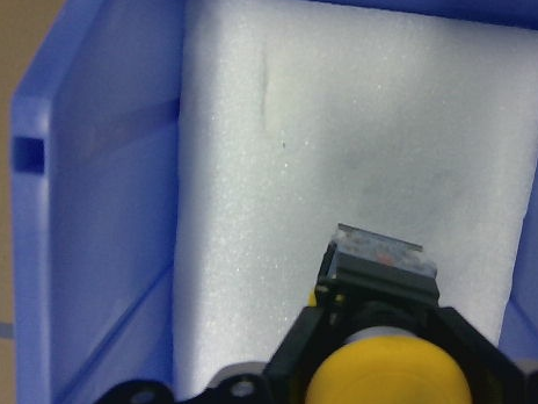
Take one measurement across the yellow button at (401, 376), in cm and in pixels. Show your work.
Physical size ≈ 3.4 cm
Opposite edges: (313, 376), (464, 376)
Apparent size = 464 - 313 = 151 px
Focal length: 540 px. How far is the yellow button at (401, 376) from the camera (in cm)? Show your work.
Distance from the camera = focal length · physical size / apparent size = 540 · 3.4 / 151 = 12.2 cm
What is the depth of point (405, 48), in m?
0.250
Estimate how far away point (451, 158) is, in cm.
25.7
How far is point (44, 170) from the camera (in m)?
0.149
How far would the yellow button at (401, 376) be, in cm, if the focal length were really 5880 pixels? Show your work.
Distance from the camera = focal length · physical size / apparent size = 5880 · 3.4 / 151 = 132.4 cm
